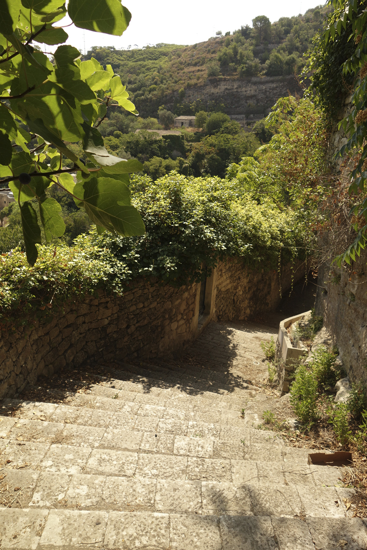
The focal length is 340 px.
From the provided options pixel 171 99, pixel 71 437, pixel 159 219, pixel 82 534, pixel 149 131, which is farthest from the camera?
pixel 171 99

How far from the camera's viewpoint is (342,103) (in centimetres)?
512

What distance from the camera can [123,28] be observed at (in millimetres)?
628

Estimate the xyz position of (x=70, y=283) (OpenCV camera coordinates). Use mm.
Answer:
(-1315, 104, 4008)

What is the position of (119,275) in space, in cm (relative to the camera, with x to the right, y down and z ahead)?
(-90, 1, 486)

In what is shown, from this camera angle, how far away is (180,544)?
5.68ft

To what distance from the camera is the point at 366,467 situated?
256cm

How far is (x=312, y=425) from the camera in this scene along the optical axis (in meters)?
3.32

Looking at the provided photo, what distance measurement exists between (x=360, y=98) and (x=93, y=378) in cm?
416

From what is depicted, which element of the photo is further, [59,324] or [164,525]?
[59,324]

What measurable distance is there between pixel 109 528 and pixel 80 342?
2.95m

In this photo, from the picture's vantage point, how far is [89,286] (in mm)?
4320

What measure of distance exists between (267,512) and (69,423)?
1689mm

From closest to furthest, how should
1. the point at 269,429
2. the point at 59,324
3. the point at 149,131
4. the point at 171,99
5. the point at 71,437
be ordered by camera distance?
the point at 71,437, the point at 269,429, the point at 59,324, the point at 149,131, the point at 171,99

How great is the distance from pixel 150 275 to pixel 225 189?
3.27 metres

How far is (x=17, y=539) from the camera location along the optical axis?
1681 millimetres

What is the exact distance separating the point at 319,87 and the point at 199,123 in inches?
2512

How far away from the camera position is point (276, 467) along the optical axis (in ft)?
8.50

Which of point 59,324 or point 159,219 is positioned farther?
point 159,219

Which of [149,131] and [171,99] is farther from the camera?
[171,99]

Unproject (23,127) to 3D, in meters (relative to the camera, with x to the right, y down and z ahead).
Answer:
(-0.48, -0.44, 1.03)

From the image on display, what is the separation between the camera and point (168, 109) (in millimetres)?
73688

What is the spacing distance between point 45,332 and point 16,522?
7.77 ft
